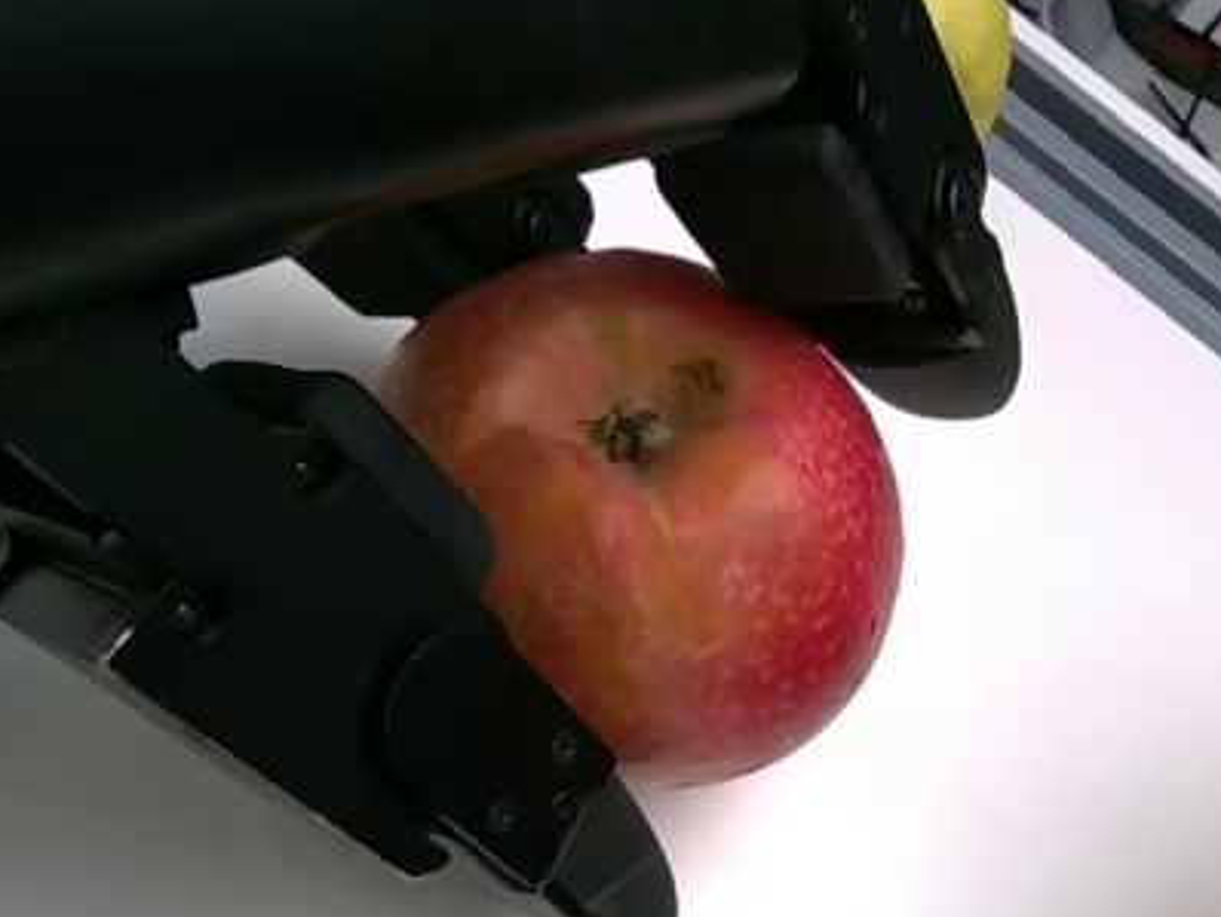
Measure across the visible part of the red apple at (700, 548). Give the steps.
Real size ≈ 6.2 cm
Edge pixels: (553, 263), (800, 742)
Size in the image = √((800 − 553)² + (742 − 263)²) = 539 px
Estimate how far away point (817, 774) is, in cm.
19.5
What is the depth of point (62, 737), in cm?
14.7
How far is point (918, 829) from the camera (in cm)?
19.7
